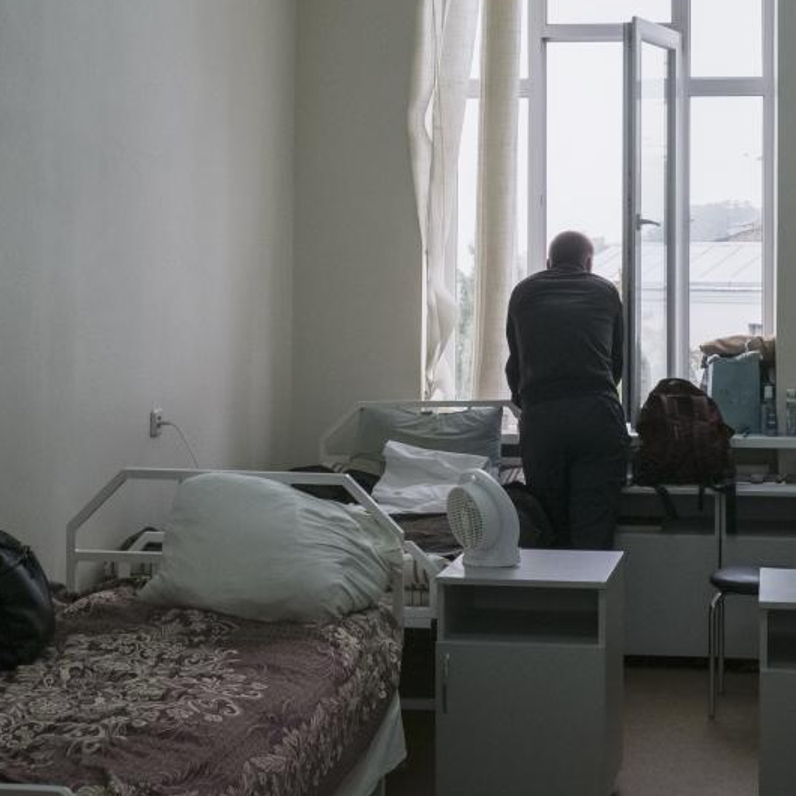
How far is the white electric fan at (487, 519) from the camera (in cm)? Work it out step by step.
Endpoints: (481, 469), (481, 569)
Physical size ≈ 26.5 cm
Size in pixels = 569 - 469 = 100 px
Focal length ≈ 1500 px
Depth = focal length * physical size / size in pixels = 1500 * 26.5 / 100 = 397.5 cm
